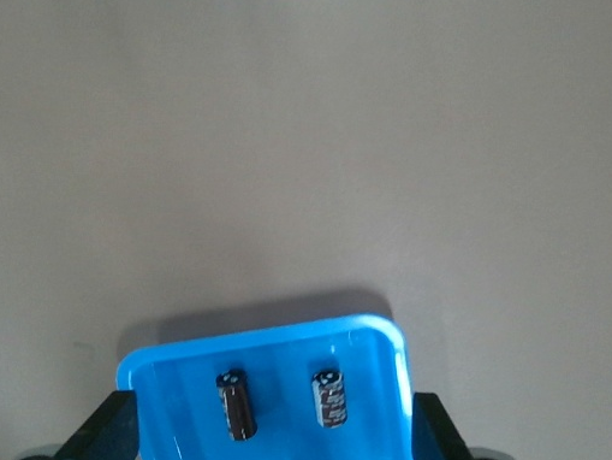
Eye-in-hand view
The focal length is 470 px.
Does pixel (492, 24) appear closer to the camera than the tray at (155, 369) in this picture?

yes

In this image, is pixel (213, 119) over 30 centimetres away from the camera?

yes

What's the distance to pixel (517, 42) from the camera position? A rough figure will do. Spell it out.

thirty-seven centimetres

